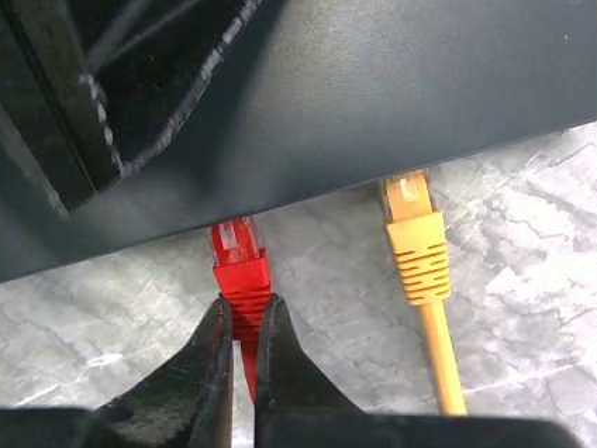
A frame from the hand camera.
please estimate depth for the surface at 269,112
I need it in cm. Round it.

12 centimetres.

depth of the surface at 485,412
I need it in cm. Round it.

16 centimetres.

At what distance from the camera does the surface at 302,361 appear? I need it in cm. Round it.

10 centimetres.

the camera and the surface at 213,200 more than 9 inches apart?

No.

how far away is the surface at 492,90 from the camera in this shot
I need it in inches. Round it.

5 inches.

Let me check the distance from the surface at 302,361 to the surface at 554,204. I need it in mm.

87 millimetres.

